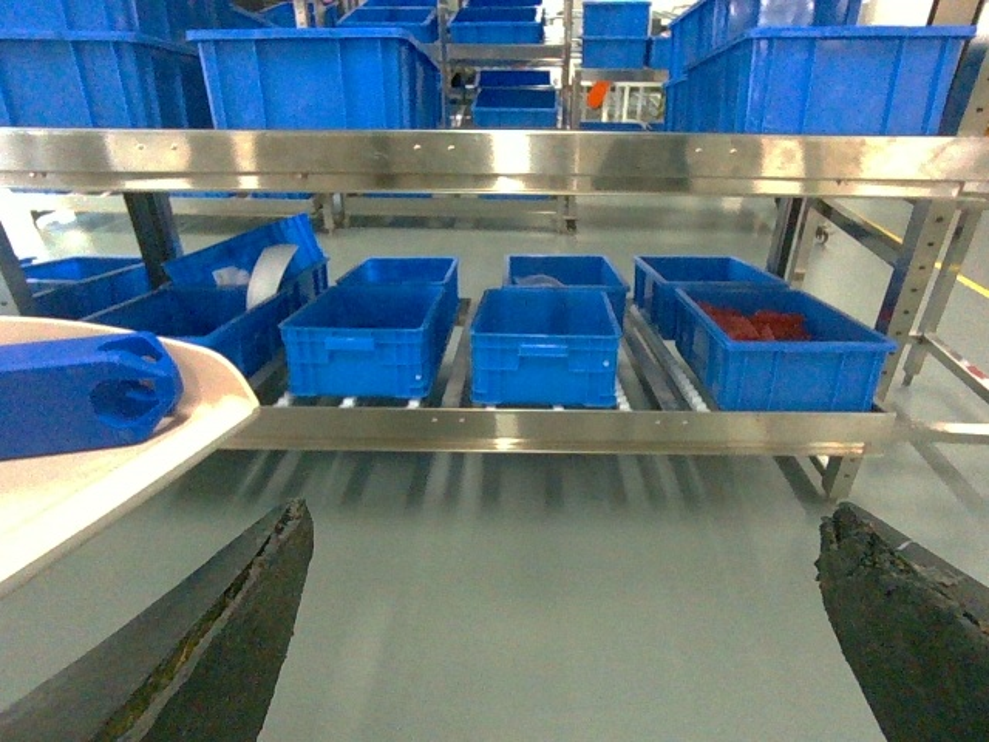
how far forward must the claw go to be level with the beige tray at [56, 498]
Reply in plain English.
Along the gripper's pointing direction, the beige tray at [56, 498] lies ahead of the fingertips by 118 mm.

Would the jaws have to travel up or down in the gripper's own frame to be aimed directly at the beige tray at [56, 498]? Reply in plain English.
For pointing at the beige tray at [56, 498], the required vertical shift in the gripper's own frame is down.

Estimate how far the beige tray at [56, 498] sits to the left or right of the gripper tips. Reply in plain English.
In the left-right direction, the beige tray at [56, 498] is displaced from the claw by 199 mm to the left.

